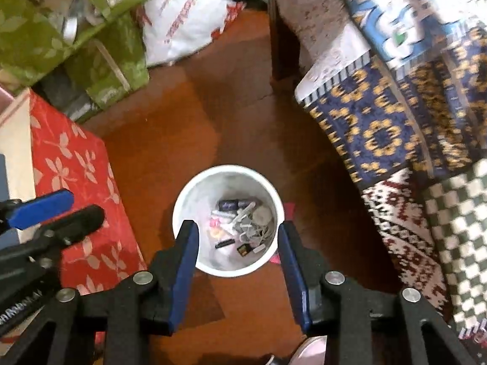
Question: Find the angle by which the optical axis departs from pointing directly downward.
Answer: 15°.

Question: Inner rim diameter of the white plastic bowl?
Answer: 168 mm.

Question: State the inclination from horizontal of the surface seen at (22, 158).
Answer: 1°.

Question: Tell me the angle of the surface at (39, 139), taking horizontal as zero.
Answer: 88°.

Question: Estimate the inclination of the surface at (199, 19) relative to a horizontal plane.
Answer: 82°.

